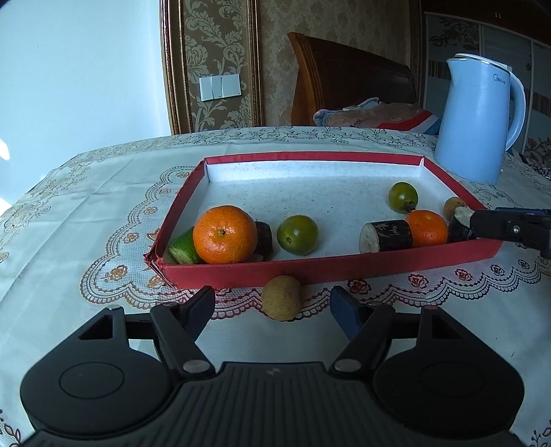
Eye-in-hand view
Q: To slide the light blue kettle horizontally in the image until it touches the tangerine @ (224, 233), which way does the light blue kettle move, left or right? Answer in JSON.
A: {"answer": "left"}
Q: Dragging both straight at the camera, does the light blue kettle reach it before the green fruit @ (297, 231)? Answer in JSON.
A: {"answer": "no"}
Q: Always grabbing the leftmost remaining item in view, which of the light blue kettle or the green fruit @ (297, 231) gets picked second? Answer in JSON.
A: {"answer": "the light blue kettle"}
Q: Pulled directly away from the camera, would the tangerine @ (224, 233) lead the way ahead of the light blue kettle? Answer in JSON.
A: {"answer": "no"}
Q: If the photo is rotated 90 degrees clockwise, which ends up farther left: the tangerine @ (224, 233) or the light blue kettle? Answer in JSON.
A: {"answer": "the tangerine"}
